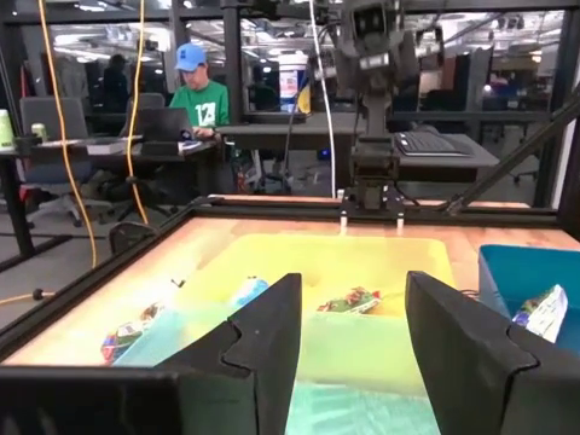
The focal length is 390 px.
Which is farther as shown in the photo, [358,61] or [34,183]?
[34,183]

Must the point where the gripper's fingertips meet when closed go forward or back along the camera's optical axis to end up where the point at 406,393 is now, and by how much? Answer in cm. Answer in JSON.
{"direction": "forward", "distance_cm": 20.6}

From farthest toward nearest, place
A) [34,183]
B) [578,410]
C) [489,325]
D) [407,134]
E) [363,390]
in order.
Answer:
[34,183], [407,134], [363,390], [489,325], [578,410]

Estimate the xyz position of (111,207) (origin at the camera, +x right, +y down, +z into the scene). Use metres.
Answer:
(-1.453, -0.084, 3.268)

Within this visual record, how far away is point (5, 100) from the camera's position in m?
3.30

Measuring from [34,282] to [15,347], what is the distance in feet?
7.25

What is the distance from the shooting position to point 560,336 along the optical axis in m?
0.38

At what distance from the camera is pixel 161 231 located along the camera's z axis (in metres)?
0.69

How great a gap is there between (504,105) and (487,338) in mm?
3612

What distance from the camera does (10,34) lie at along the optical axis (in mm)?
3092

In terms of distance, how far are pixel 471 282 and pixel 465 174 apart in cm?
60.7

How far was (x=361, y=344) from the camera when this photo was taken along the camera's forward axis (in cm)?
31.3

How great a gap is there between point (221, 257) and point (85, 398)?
415 millimetres

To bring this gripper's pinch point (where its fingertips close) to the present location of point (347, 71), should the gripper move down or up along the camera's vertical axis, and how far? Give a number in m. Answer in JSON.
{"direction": "up", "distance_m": 0.221}

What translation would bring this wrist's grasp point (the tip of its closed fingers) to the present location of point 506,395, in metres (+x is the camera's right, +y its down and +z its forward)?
(0.018, 0.008, -0.050)

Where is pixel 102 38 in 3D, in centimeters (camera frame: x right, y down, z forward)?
(-154.0, -147.5, 328.8)

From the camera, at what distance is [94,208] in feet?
10.84

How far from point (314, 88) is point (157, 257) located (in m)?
0.95

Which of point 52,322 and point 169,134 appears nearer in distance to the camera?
point 52,322

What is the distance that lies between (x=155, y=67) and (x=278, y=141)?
2.59m

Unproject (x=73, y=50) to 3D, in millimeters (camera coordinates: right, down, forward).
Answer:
(-1802, -1394, 3340)

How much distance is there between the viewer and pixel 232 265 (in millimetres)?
464

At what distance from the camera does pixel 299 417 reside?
0.30m

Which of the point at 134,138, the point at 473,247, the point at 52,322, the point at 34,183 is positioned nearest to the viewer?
the point at 52,322

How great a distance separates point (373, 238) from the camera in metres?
0.47

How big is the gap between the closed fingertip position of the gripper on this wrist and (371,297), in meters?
0.34
